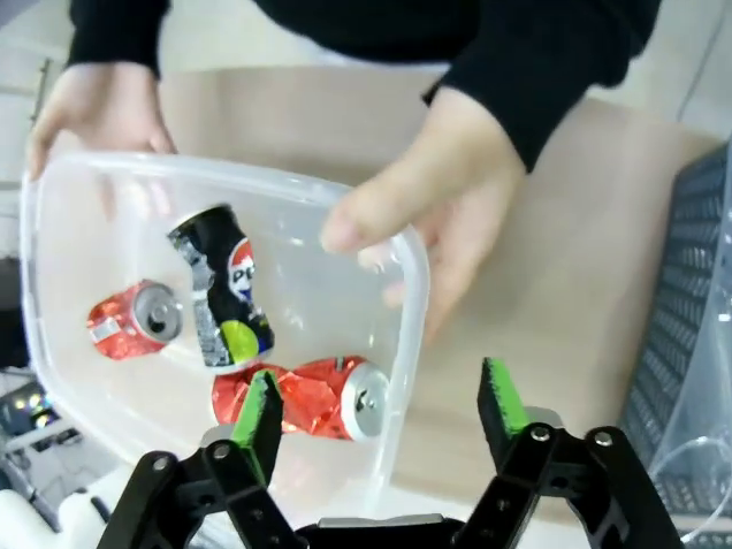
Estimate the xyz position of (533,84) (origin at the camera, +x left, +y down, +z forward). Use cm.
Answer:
(-8.3, -9.5, 18.2)

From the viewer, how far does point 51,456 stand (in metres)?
2.076

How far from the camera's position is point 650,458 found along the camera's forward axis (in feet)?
0.665

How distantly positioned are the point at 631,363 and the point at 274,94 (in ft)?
1.402

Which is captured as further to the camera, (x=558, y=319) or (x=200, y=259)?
(x=558, y=319)

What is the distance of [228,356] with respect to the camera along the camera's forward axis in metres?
0.220

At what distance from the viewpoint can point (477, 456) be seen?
367 millimetres

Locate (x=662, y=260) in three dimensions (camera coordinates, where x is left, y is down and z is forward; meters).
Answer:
(-0.249, -0.013, 0.289)

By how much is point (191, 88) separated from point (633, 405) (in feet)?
1.812

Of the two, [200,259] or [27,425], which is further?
[27,425]

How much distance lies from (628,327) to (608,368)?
0.041m

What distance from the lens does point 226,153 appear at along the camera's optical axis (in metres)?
0.420

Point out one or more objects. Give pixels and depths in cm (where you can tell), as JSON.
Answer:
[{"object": "dark basket", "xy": [689, 309], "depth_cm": 20.8}, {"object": "red can", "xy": [135, 320]}, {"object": "tan table", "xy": [553, 297], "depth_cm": 33.0}, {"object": "black can", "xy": [219, 286], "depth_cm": 22.4}]

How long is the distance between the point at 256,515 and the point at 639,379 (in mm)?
321

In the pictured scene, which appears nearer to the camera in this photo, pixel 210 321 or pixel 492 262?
pixel 210 321

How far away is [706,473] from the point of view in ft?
0.925

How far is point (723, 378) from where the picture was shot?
18.9cm

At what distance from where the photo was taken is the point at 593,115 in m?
0.300
